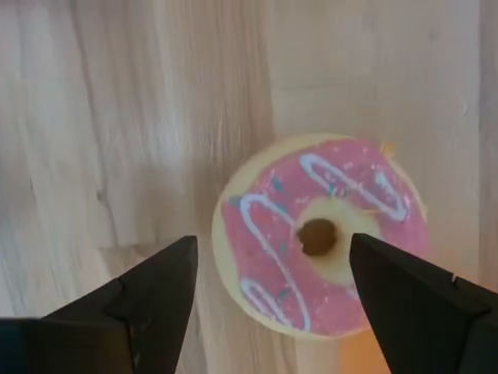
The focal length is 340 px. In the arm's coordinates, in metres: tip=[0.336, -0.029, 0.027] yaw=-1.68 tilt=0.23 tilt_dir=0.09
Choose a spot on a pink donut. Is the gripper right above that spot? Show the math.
Pink donut: at (322, 234)
Spot straight below the gripper: (278, 243)
Error right in the picture ~ 0.017 m
Error up in the picture ~ 0.001 m
Picture right, in the arm's axes = (cos(yaw), sin(yaw)) = (cos(-1.68), sin(-1.68)) = (-0.109, -0.994)
Picture up, in the arm's axes = (-sin(yaw), cos(yaw)) = (0.994, -0.109)
Move = error right * picture right + error up * picture up = 0.017 * (-0.109, -0.994) + 0.001 * (0.994, -0.109) = (-0.001, -0.017) m
Goal = tip + move = (0.336, -0.029) + (-0.001, -0.017) = (0.335, -0.046) m
Length of the move = sqrt((-0.001)**2 + (-0.017)**2) = 0.017 m
Lined up (within 0.02 m)? 0.017 < 0.02, so yes
